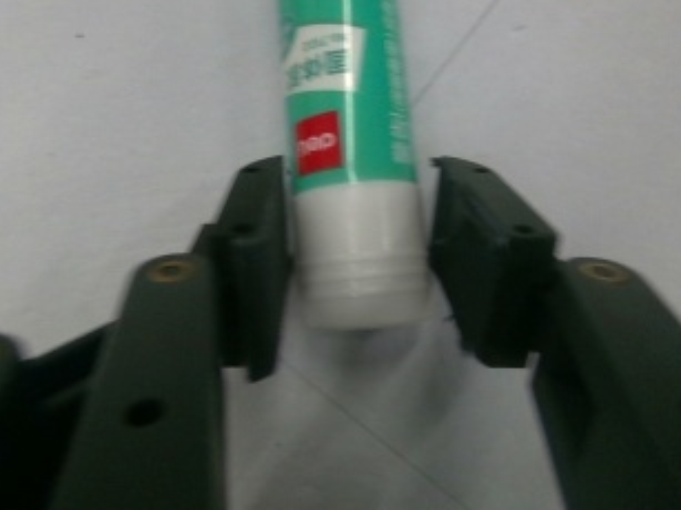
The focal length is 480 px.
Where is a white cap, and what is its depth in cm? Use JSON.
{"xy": [362, 262], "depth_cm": 8.5}
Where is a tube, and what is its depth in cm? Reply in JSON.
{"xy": [347, 87], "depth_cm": 8.6}
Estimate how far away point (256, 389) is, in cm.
10.7
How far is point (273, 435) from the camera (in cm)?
10.6
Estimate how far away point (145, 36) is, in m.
0.113
